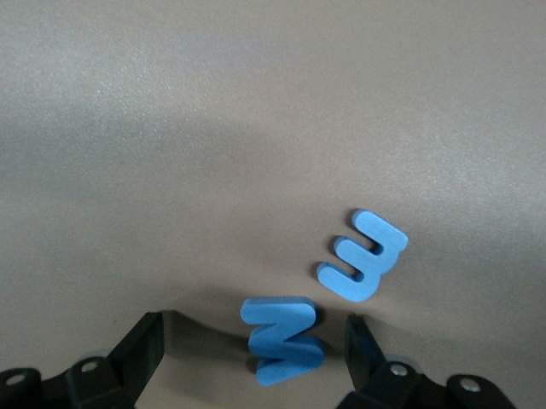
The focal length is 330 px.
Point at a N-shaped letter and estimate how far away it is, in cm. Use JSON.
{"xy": [283, 338], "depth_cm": 14.3}
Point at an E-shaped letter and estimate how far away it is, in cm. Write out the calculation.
Position in the image: (363, 256)
Edge pixels: (335, 240), (385, 273)
Size in the image = √((385 − 335)² + (273 − 240)²) = 60 px
Real size ≈ 2.4 cm
Distance from the camera = focal length × real size ÷ size in the image = 330 × 2.4 ÷ 60 = 13.2 cm
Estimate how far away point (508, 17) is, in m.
0.13
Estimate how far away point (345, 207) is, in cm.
14.0
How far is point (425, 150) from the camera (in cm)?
13.6
